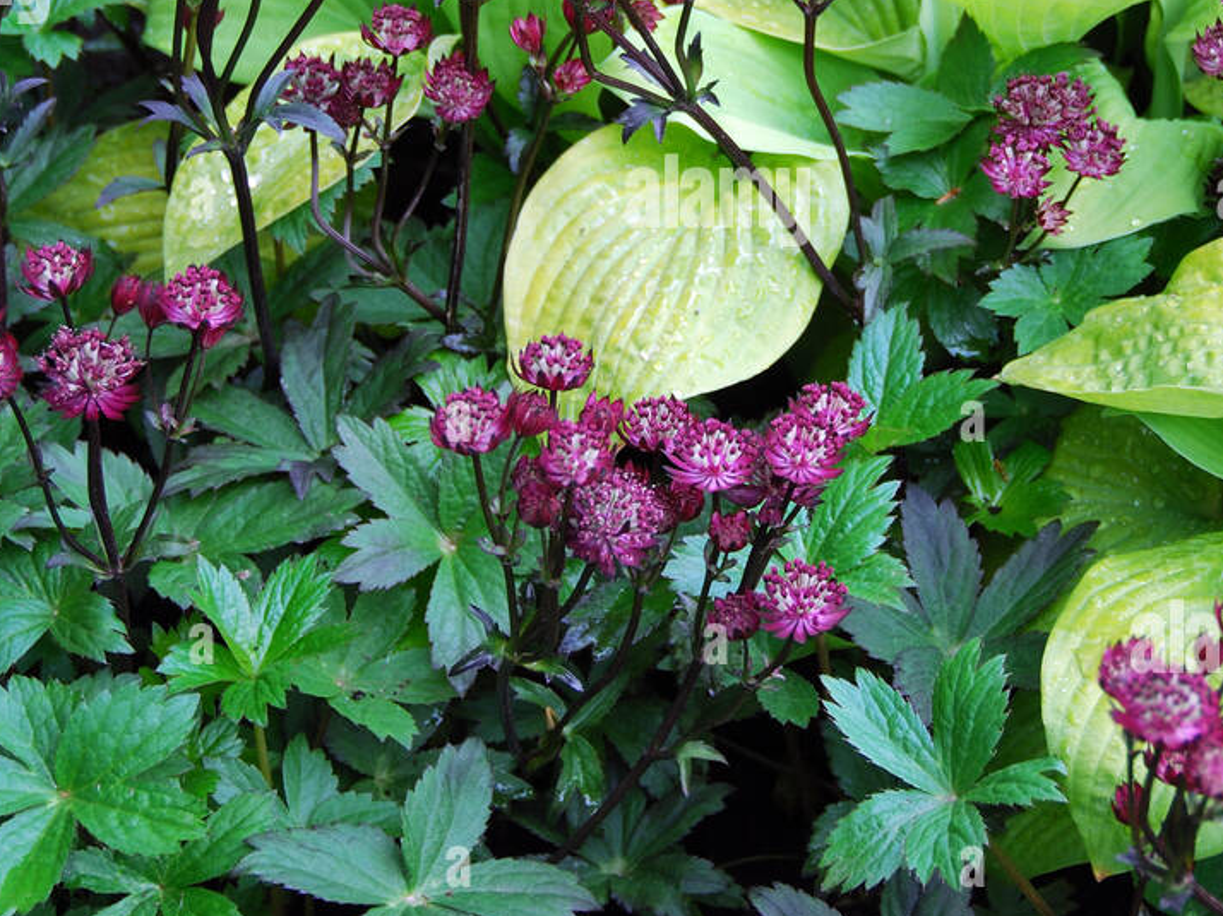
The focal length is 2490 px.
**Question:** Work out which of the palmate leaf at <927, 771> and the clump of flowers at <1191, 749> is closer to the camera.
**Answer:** The clump of flowers.

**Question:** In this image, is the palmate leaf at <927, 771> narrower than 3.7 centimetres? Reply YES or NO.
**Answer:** NO.

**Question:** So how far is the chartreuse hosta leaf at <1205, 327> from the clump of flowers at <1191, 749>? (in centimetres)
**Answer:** Approximately 23.0 centimetres.

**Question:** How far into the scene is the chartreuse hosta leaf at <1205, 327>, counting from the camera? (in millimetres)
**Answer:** Approximately 823 millimetres.

